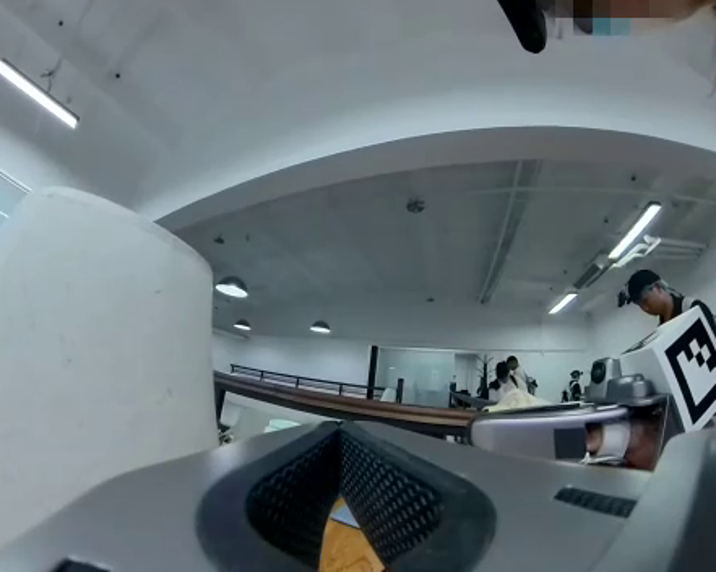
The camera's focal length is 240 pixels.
### Work out how far the spot at pixel 276,177 is from the camera's viewpoint.
[1] 4.5 feet
[2] 3.0 feet
1

### How far is the spot at pixel 416,93 from where the picture was taken?
[1] 10.0 feet
[2] 15.6 feet
[3] 6.4 feet
[4] 4.1 feet
4

### Tell me the distance from the viewpoint to the spot at pixel 234,267.
[1] 7.4 feet
[2] 15.5 feet
2

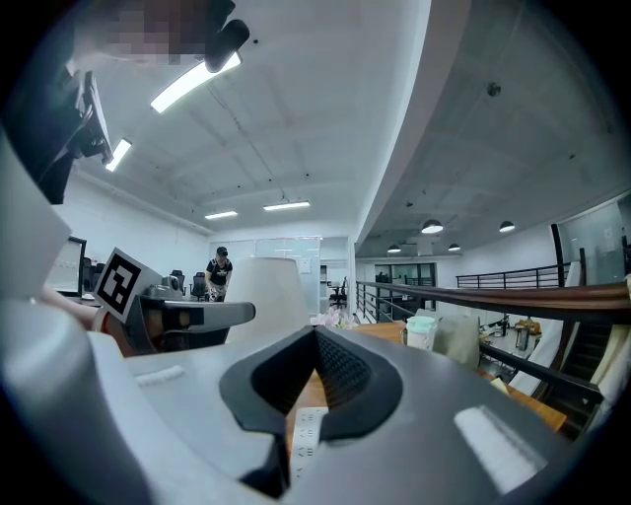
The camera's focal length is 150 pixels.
### Work out how far the spot at pixel 338,126 is from the camera's viewpoint.
[1] 12.9 feet
[2] 7.1 feet
[3] 3.9 feet
2

### How far is the spot at pixel 335,243 from where the picture was taken?
[1] 14.9 feet
[2] 32.5 feet
1

### Tell me the distance from the viewpoint to the spot at pixel 358,335.
[1] 0.3 feet
[2] 1.2 feet
[3] 0.7 feet
[4] 0.5 feet
1

